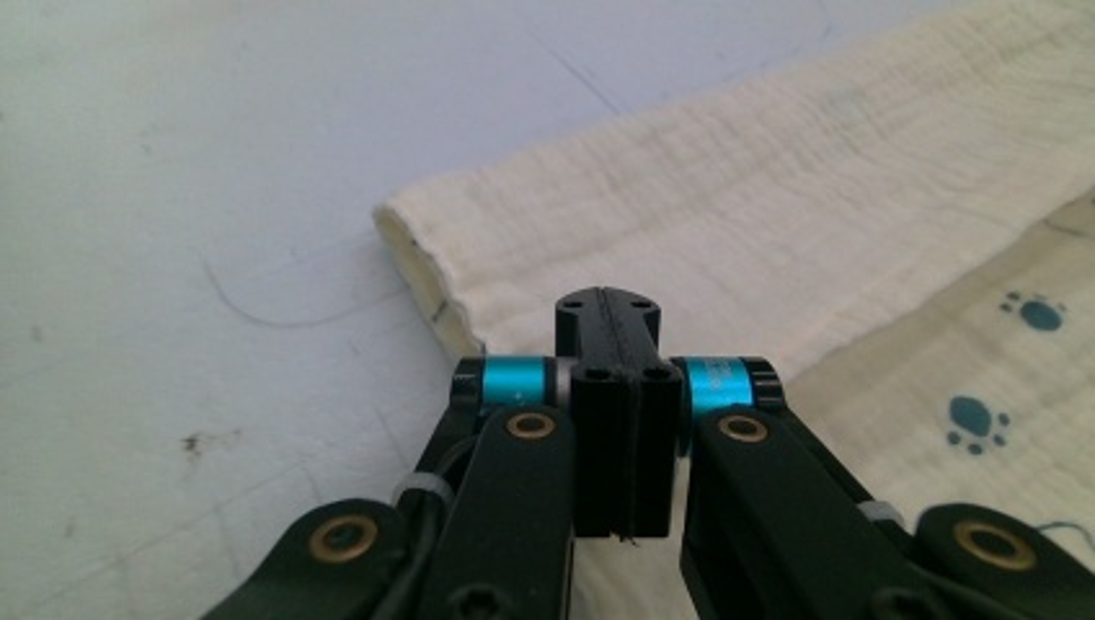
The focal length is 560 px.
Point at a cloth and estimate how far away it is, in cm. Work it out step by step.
Location: (788, 202)
Endpoints: (406, 275), (1083, 275)
Size in pixels = 1083 - 406 = 677 px
True size ≈ 21.0 cm
Depth = focal length × true size / size in pixels = 560 × 21.0 / 677 = 17.4 cm
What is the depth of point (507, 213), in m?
0.172
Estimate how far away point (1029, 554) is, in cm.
5.3
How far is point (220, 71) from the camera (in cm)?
20.7
